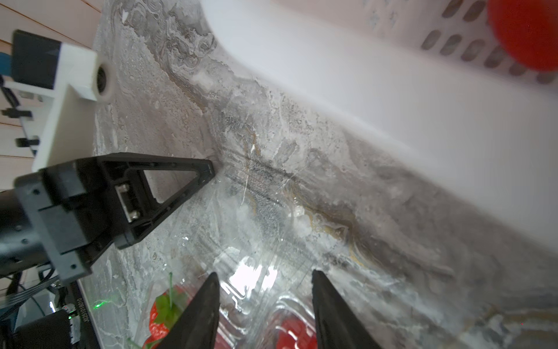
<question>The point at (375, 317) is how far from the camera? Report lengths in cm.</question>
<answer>11.7</answer>
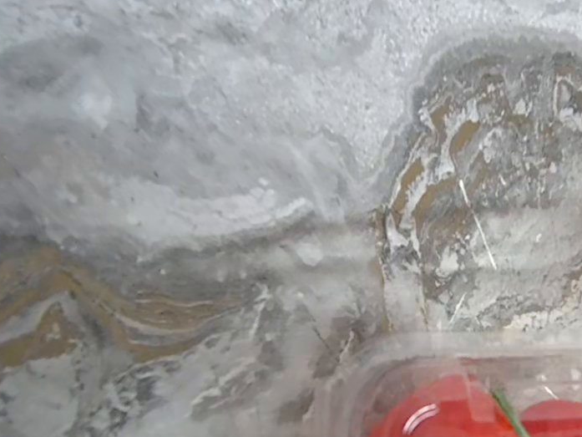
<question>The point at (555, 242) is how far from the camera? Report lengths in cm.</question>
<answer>16.5</answer>
